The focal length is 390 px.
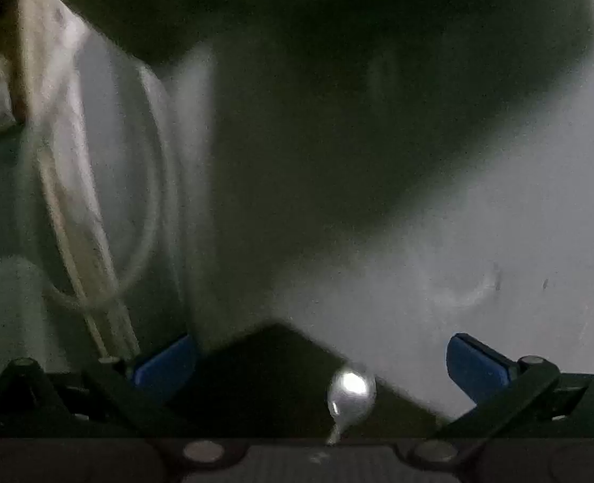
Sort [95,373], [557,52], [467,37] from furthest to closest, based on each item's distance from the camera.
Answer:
[467,37]
[557,52]
[95,373]

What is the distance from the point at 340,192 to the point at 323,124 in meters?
0.047

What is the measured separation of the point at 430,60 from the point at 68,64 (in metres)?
0.411

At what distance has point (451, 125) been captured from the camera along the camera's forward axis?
0.190 m

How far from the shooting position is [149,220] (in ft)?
1.716

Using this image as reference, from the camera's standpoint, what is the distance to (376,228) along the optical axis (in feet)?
0.830

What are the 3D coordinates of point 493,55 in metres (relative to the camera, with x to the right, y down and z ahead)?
(0.093, -0.089, 0.158)

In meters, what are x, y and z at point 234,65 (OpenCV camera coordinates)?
(-0.053, -0.144, 0.302)

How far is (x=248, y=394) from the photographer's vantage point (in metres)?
0.305

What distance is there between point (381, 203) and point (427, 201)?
3.4 cm

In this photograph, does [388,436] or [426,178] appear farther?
[388,436]

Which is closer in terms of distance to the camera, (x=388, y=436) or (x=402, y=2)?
(x=402, y=2)

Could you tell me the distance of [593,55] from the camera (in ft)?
0.402

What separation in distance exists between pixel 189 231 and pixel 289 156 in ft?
0.713

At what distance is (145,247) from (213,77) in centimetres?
29.4

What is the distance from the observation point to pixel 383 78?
0.688 ft

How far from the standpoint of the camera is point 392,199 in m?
0.236

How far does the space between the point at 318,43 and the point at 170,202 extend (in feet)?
1.025

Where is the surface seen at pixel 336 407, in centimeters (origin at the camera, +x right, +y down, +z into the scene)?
(2.9, 12.6, 28.2)

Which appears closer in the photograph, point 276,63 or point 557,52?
point 557,52

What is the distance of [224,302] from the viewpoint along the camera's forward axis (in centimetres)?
45.9

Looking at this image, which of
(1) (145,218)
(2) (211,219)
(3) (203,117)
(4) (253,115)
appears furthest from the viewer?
(1) (145,218)

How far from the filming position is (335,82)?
0.235m
